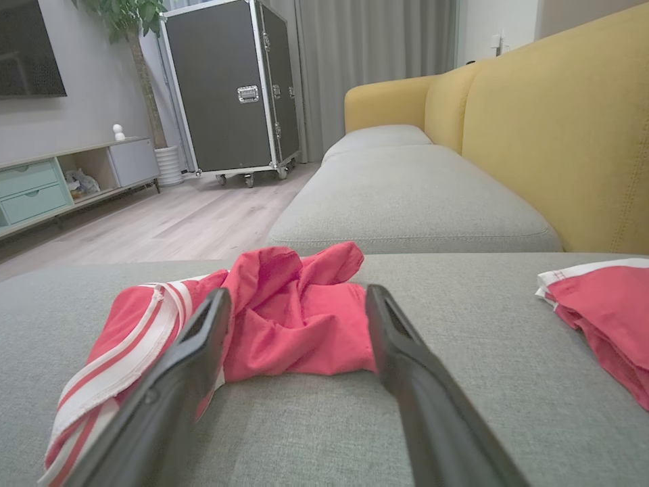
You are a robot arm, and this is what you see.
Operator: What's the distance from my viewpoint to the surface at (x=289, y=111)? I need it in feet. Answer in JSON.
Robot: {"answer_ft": 10.2}
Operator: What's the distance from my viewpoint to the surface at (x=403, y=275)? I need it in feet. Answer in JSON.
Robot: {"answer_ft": 1.3}
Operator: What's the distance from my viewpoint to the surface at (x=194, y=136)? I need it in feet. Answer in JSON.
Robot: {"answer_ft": 8.9}
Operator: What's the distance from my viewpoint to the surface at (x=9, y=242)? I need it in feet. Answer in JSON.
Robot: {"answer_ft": 6.5}
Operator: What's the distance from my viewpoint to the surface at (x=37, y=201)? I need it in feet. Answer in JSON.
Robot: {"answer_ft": 6.1}
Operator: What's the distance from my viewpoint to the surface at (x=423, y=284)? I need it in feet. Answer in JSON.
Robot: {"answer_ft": 1.2}
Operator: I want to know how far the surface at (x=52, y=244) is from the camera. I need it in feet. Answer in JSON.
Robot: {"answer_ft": 6.2}
